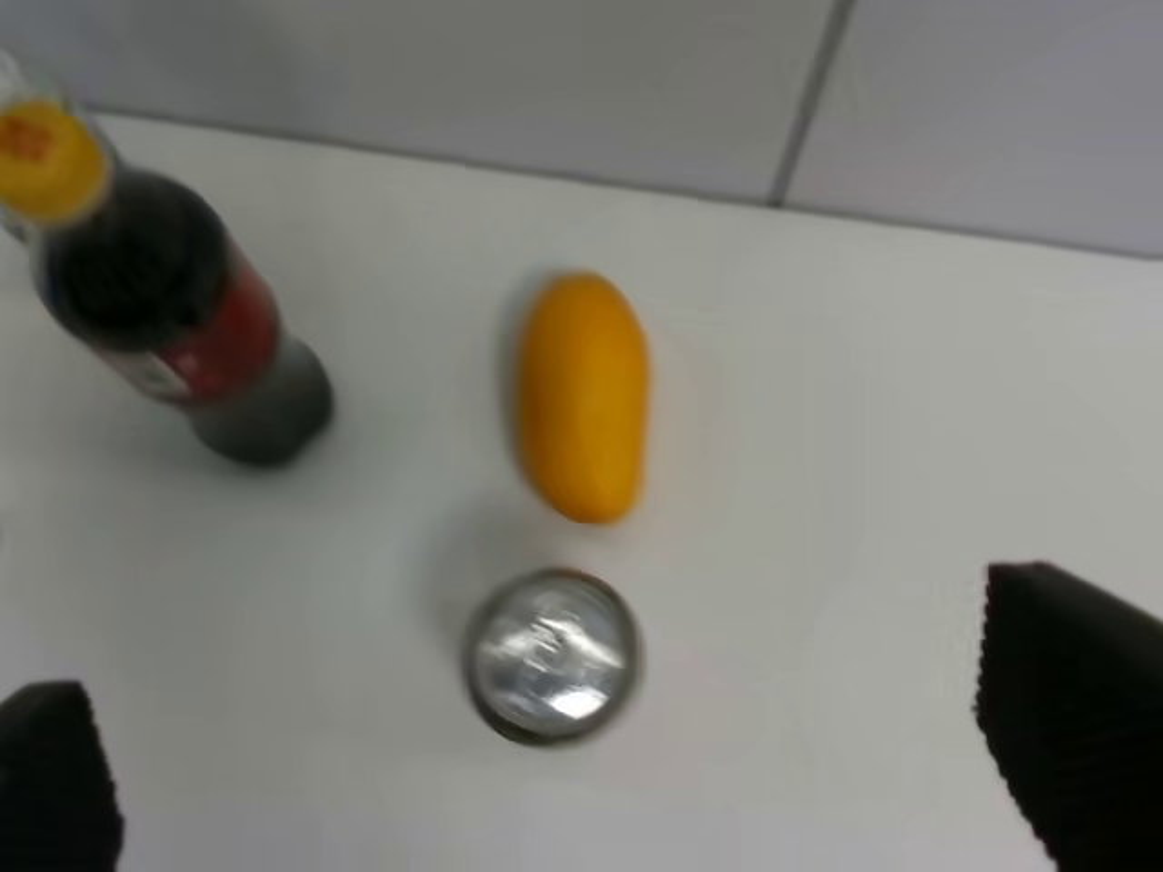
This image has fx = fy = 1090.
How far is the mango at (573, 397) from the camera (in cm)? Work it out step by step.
Real size ≈ 6.2 cm
Edge pixels: (515, 397), (649, 397)
Size in the image = 649 − 515 = 134 px
Depth = focal length × real size ÷ size in the image = 1090 × 6.2 ÷ 134 = 50.4 cm
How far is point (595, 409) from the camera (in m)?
0.480
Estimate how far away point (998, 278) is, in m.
0.540
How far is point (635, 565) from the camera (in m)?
0.491
